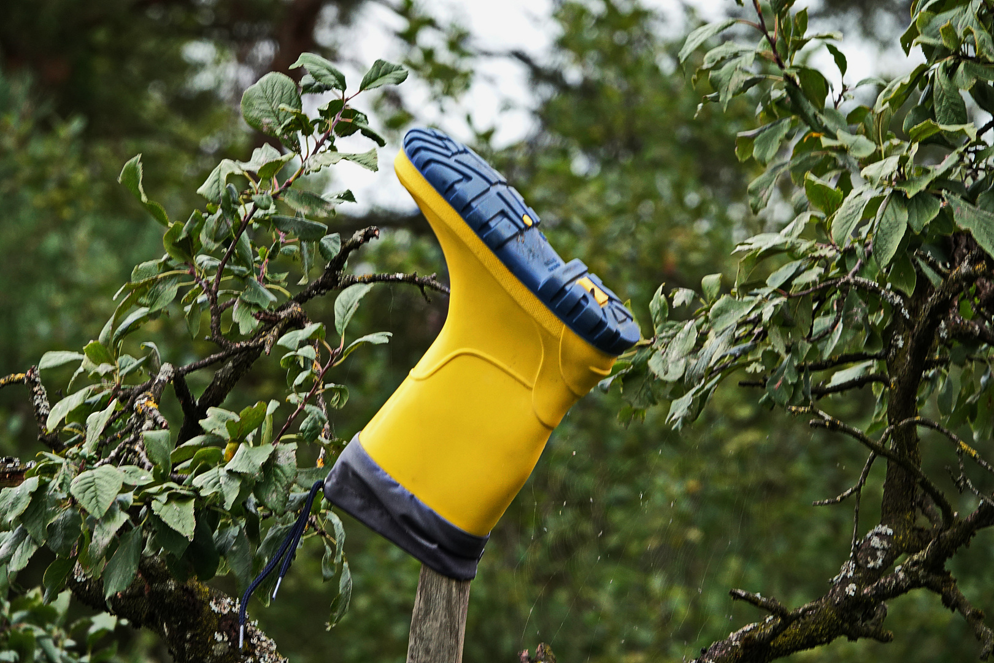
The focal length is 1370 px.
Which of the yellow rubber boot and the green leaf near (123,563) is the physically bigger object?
The yellow rubber boot.
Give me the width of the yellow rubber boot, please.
Around 0.107 m.
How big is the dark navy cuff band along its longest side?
Around 0.116 m.
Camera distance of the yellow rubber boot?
Around 0.897 m.
